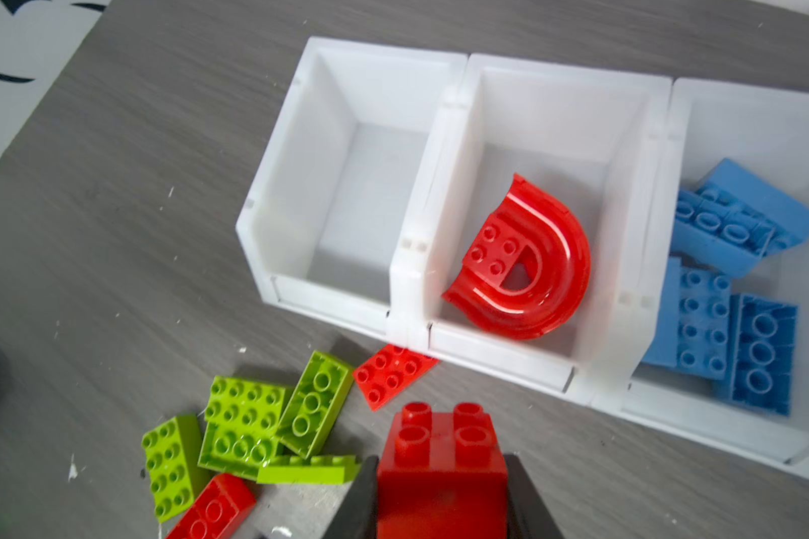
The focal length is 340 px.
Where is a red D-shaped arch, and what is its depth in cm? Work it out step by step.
Position in the image: (532, 234)
Edge pixels: (477, 238), (580, 302)
Apparent size = sqrt((580 - 477)^2 + (302 - 238)^2) = 121 px
Real size ≈ 7.6 cm
Distance = focal length * real size / apparent size = 340 * 7.6 / 121 = 21.4 cm
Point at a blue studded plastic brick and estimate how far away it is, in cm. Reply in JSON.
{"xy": [734, 188], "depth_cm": 21.4}
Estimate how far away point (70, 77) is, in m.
0.402
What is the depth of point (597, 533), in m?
0.218
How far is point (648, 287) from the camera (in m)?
0.168
